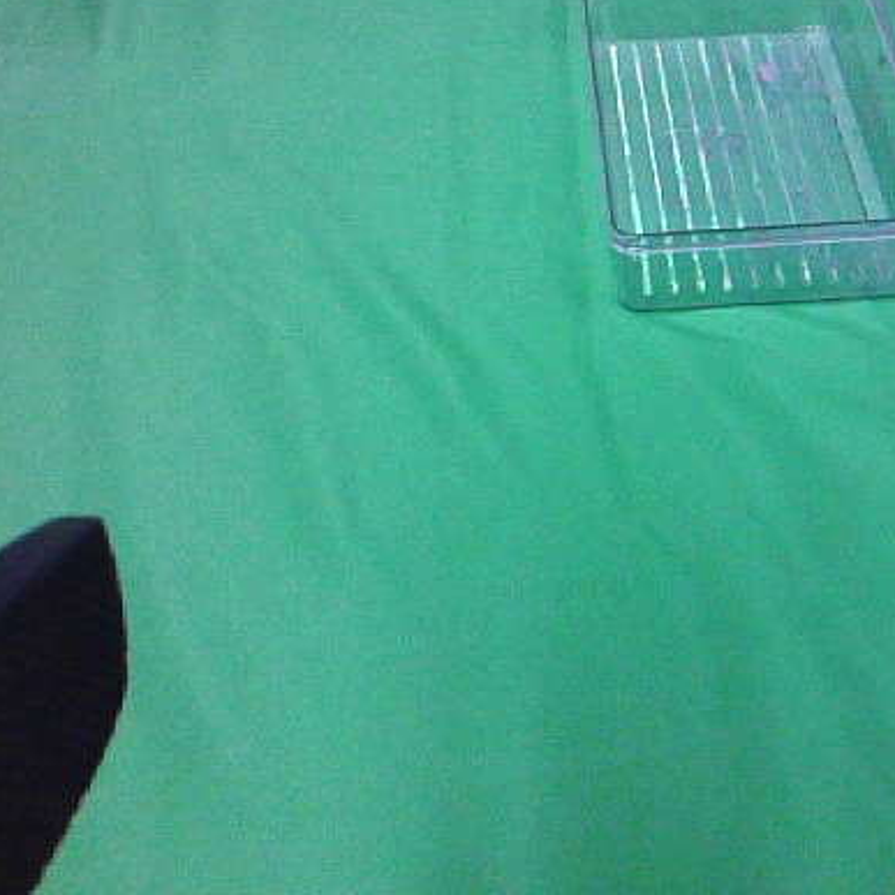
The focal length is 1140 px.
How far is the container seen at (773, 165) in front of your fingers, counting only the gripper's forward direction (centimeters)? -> 39 cm along the approach axis.
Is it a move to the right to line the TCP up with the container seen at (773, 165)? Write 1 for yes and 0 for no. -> 1
